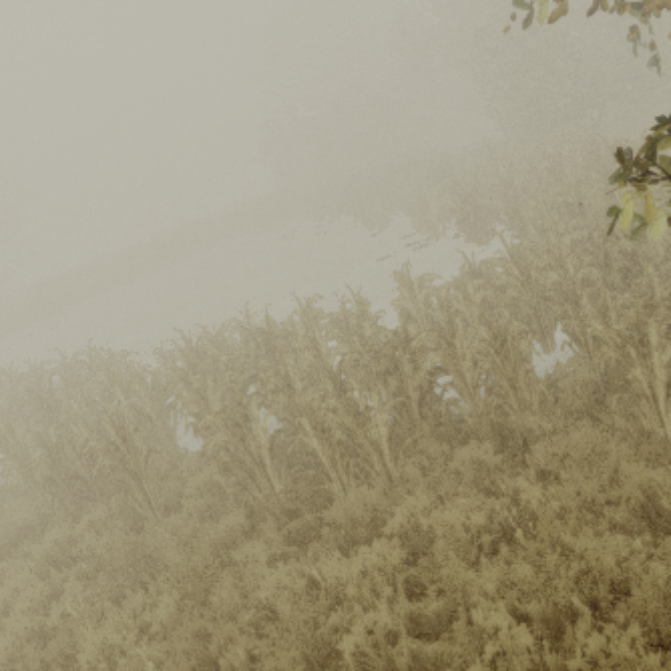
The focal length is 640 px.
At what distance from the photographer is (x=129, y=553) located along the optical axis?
8.45 m

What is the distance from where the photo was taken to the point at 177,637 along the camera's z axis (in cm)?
702

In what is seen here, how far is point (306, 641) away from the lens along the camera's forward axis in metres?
6.46

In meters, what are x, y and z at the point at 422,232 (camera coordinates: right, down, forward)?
(2.91, -3.56, 21.16)

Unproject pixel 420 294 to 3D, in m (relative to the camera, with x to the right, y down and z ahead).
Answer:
(1.53, -0.82, 11.60)

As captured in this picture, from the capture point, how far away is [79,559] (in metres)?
9.52

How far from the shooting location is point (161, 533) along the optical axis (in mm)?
9126

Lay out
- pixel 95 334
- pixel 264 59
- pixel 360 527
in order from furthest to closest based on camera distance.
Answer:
pixel 264 59, pixel 95 334, pixel 360 527

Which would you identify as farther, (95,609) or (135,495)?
(135,495)

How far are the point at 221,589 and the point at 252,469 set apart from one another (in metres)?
1.72

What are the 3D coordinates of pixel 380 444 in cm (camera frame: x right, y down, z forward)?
(53, 122, 793)

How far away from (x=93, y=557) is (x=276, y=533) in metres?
2.85

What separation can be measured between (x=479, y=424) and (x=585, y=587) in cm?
289

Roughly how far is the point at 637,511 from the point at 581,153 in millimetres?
11844

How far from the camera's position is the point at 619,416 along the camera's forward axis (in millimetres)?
7842

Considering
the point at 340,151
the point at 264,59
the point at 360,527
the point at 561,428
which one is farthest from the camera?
the point at 264,59

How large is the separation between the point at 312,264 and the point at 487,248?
9744 mm

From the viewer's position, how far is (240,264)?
103 ft

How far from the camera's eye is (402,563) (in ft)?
23.2

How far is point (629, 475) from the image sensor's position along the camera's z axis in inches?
259

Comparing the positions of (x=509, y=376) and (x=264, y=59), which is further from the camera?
(x=264, y=59)

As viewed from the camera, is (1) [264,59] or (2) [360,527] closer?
(2) [360,527]
